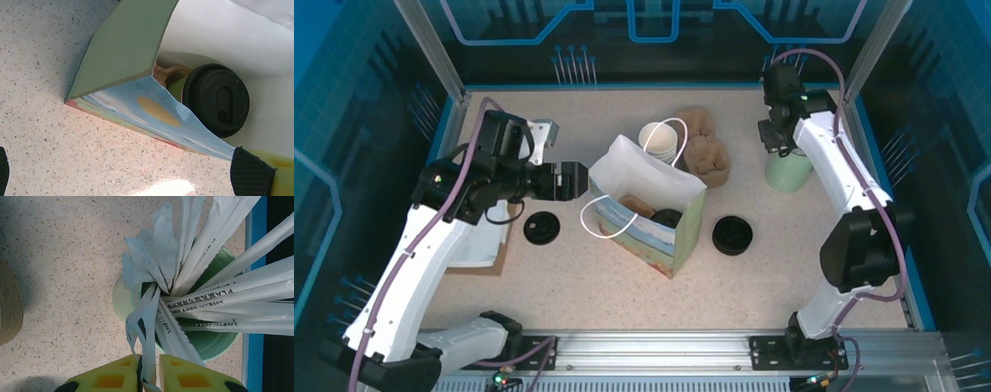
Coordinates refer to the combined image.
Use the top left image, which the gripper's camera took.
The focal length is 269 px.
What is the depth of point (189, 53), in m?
0.353
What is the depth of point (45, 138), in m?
0.359
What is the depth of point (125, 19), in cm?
22.6
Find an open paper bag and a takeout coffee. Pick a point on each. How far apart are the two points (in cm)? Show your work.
Open paper bag: at (129, 29), depth ~ 20.1 cm
Takeout coffee: at (216, 100), depth ~ 30.6 cm
Offset across the image ~ 12.4 cm
Depth offset = 30.6 - 20.1 = 10.5 cm
Distance = sqrt(offset across the image**2 + depth offset**2) = sqrt(12.4**2 + 10.5**2) = 16.2 cm
